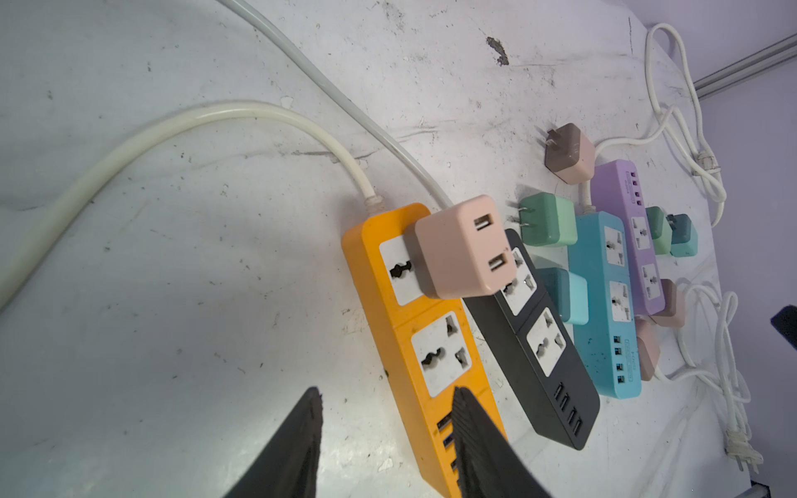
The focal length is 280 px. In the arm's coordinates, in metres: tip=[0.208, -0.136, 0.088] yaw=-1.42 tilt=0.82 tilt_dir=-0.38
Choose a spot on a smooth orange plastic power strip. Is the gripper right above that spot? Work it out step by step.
Smooth orange plastic power strip: pixel (394, 322)
Spot straight below the gripper: (326, 370)
Gap right in the image ≈ 0.025 m
Gap up in the image ≈ 0.025 m
Image right, in the arm's axes = (cos(yaw), sin(yaw)) = (cos(-1.42), sin(-1.42)) = (0.150, -0.989)
Image up, in the arm's axes = (-sin(yaw), cos(yaw)) = (0.989, 0.150)
Move = gap right × image right + gap up × image up = 0.025 × (0.150, -0.989) + 0.025 × (0.989, 0.150) = (0.028, -0.021) m
Goal = tip + move = (0.208, -0.136) + (0.028, -0.021) = (0.236, -0.157) m
Distance to move = √(0.028² + (-0.021)²) = 0.035 m
Lined up (within 0.02 m)? 0.035 ≥ 0.02, so no
